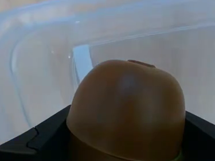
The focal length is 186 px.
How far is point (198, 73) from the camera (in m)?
0.139
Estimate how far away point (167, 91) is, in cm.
7.8
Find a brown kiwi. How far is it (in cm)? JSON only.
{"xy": [125, 116], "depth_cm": 7.1}
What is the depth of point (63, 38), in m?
0.133
